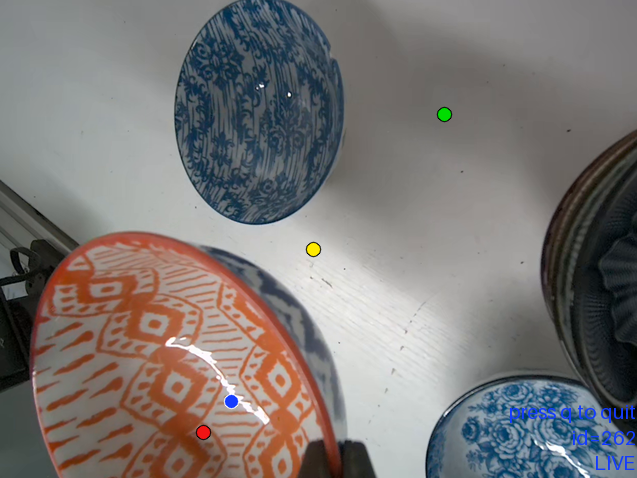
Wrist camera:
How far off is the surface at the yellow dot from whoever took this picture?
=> About 25.8 cm from the camera.
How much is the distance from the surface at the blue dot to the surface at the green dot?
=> 18.9 cm
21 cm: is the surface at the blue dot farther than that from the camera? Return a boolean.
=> False
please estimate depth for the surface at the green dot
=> Looks like 21.4 cm.
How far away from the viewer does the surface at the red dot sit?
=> The surface at the red dot sits about 13.7 cm away.
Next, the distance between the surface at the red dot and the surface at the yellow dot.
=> I get 14.4 cm.
